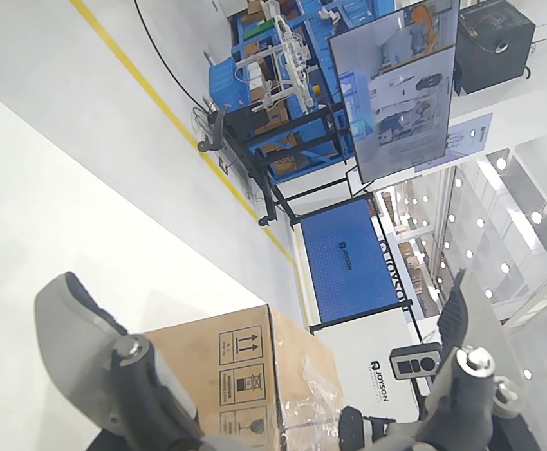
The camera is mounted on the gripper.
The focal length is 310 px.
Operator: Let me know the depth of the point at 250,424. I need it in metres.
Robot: about 0.262 metres
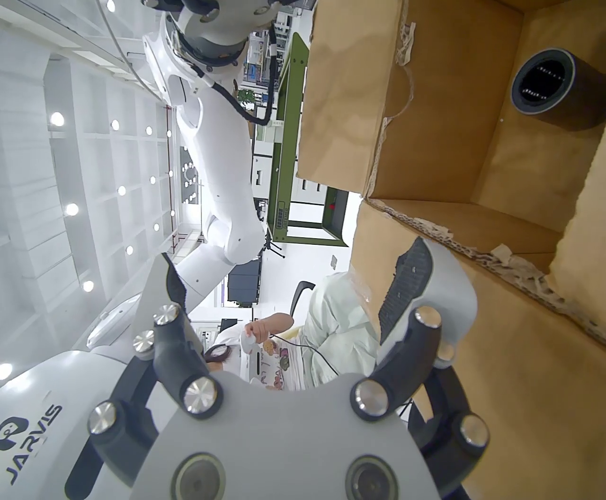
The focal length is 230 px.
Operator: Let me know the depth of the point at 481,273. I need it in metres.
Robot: about 0.124 metres
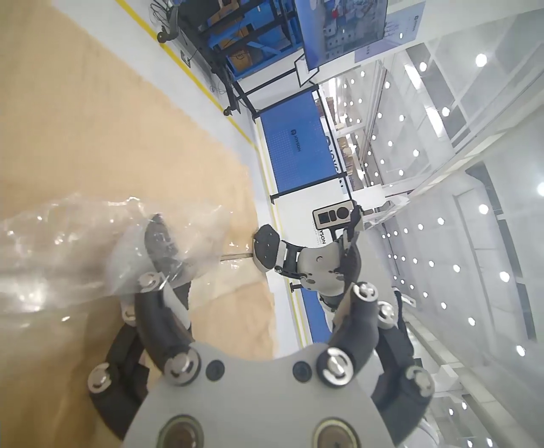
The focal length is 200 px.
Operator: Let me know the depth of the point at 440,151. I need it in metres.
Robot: about 3.798 metres
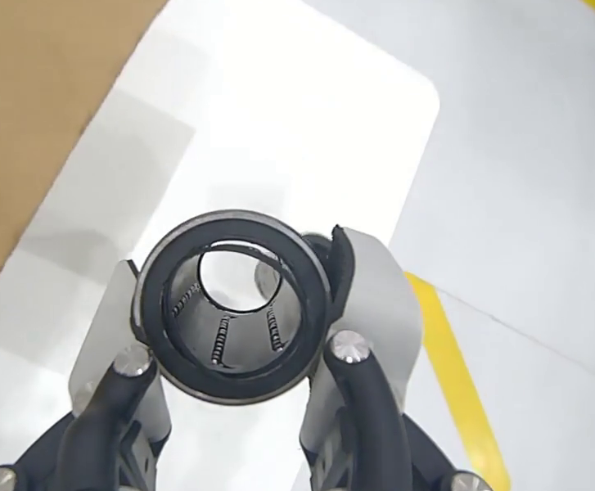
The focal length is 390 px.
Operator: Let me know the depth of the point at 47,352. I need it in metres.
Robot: about 0.269 metres
